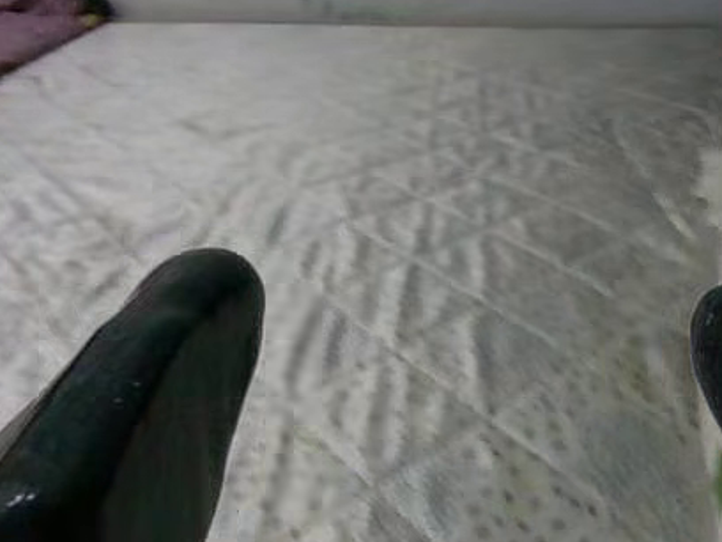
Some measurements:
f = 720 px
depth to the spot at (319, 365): 55.3cm
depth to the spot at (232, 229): 73.8cm
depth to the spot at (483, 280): 63.6cm
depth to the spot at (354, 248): 69.5cm
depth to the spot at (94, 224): 76.7cm
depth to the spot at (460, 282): 63.5cm
